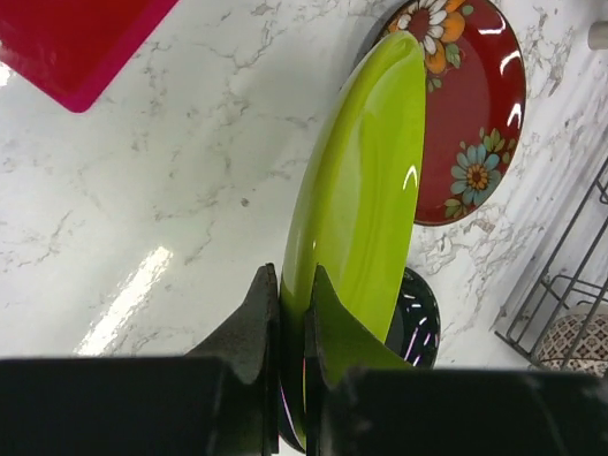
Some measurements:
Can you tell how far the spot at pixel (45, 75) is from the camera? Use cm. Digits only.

20

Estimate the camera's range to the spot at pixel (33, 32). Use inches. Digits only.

8

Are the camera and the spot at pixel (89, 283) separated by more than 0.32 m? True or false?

false

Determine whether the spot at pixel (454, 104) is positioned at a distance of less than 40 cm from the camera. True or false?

true

